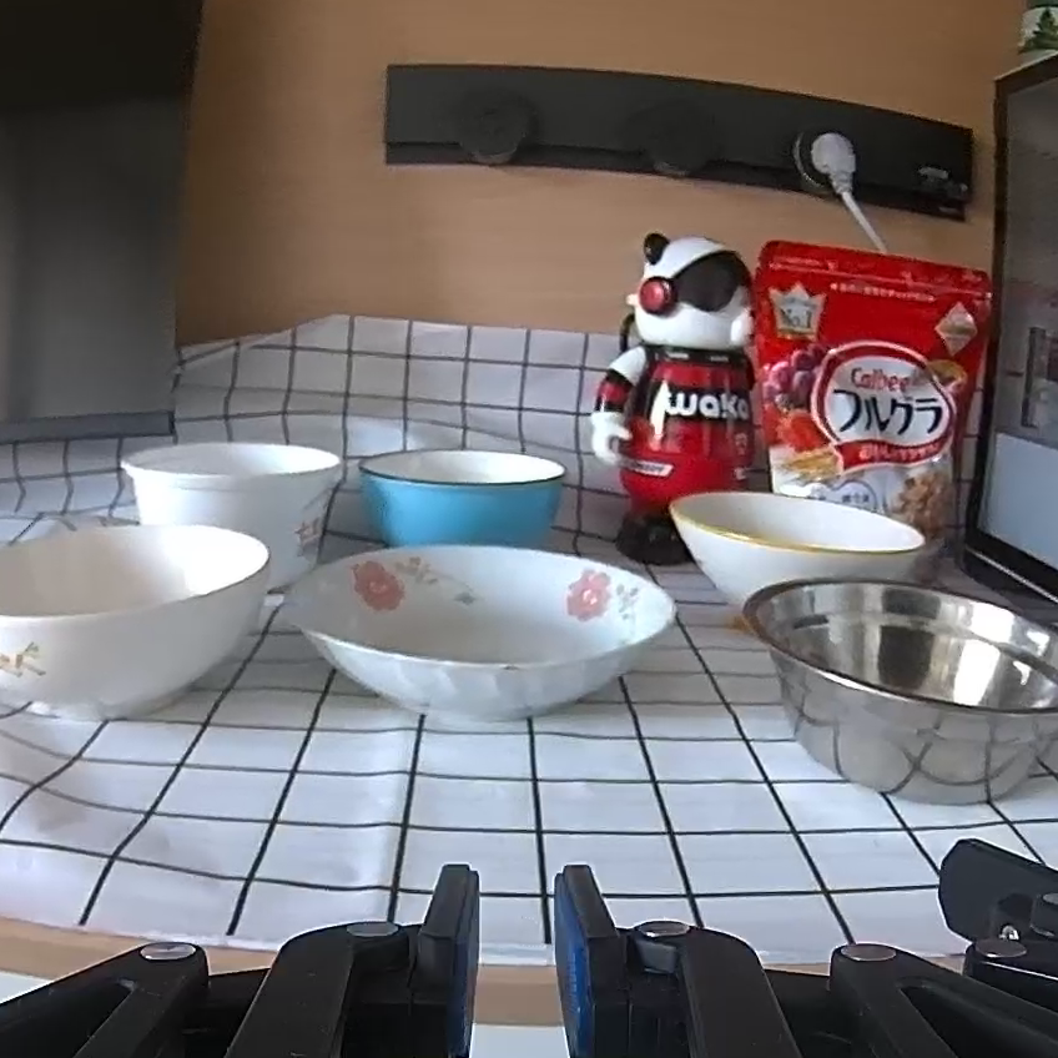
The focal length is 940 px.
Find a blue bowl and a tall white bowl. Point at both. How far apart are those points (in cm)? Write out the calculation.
Blue bowl: at (464, 498), depth ≈ 57.4 cm
Tall white bowl: at (233, 498), depth ≈ 54.1 cm
Gap across the image ≈ 13.8 cm
Depth gap = 57.4 − 54.1 = 3.3 cm
Total distance = √(gap across the image² + depth gap²) = √(13.8² + 3.3²) = 14.2 cm
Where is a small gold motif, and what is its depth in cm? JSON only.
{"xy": [1, 660], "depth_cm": 35.2}
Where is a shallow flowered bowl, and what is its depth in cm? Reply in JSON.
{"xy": [483, 629], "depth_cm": 51.8}
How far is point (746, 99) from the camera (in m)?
0.651
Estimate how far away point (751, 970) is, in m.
0.092
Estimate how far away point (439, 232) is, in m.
0.710
